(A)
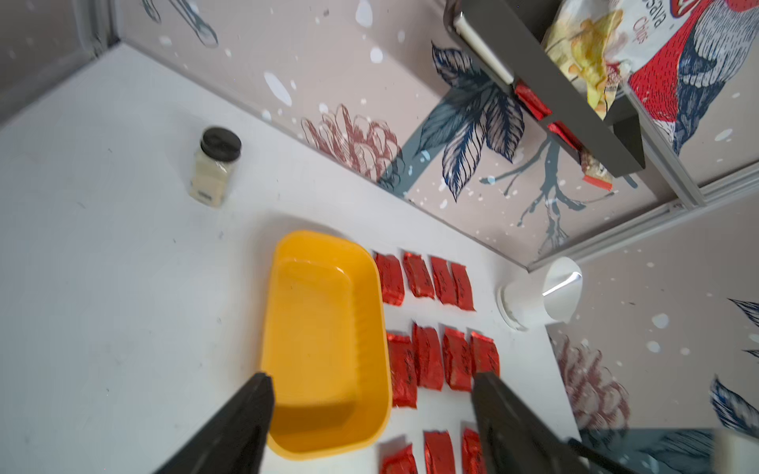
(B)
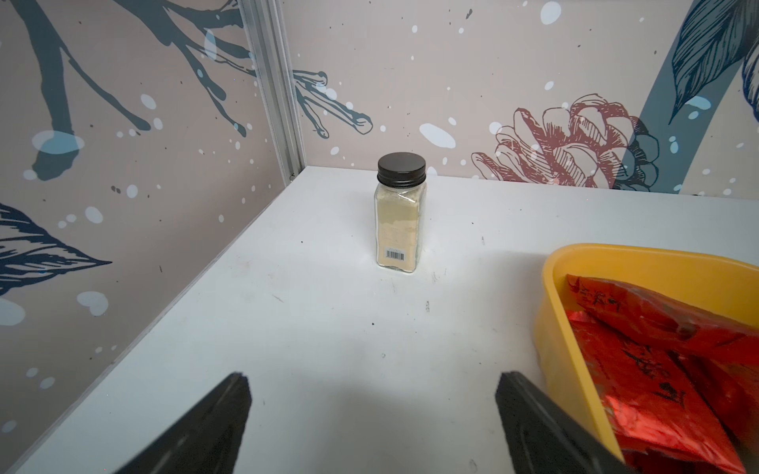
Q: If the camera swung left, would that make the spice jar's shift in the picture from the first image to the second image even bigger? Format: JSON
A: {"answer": "yes"}
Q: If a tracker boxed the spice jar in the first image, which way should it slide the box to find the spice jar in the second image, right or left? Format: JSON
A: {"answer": "right"}
